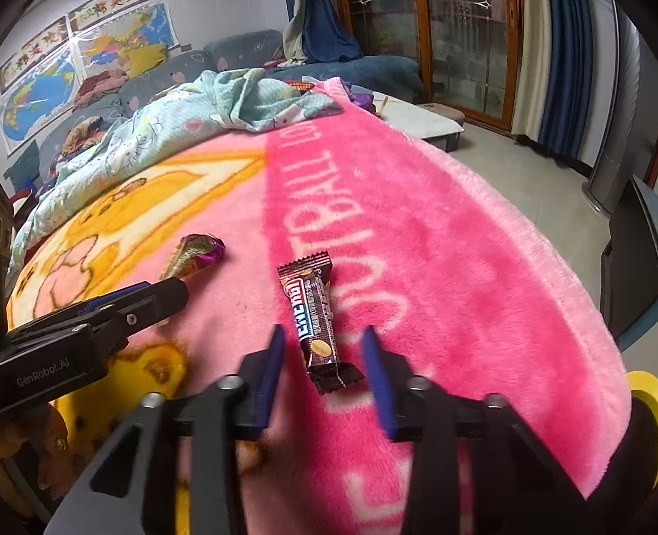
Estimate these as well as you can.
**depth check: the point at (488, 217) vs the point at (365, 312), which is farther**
The point at (488, 217).

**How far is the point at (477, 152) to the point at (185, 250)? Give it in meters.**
Approximately 1.706 m.

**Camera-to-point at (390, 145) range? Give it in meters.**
Approximately 0.253 m.

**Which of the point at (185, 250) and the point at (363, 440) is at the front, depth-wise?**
The point at (363, 440).

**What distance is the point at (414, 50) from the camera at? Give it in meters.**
Approximately 1.609 m.

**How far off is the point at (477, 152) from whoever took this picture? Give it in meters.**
Approximately 1.332 m.

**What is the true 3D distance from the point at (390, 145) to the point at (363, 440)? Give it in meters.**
Approximately 0.263 m.

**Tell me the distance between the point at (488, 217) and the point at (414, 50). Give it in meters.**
Approximately 2.421 m.

